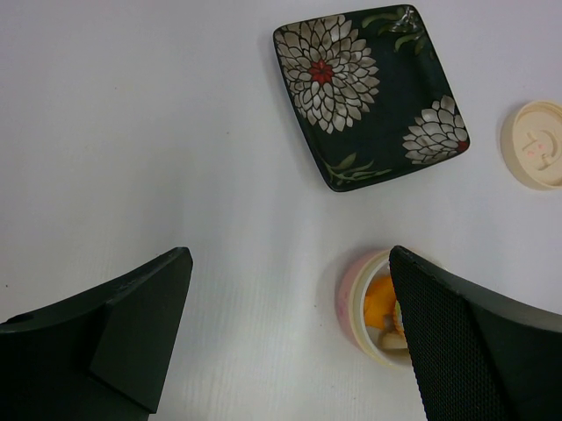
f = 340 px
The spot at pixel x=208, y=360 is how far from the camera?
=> 0.325 m
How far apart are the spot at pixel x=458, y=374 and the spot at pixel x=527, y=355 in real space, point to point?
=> 0.030 m
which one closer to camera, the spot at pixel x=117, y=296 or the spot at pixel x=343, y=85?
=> The spot at pixel x=117, y=296
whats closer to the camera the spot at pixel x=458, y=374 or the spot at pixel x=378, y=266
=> The spot at pixel x=458, y=374
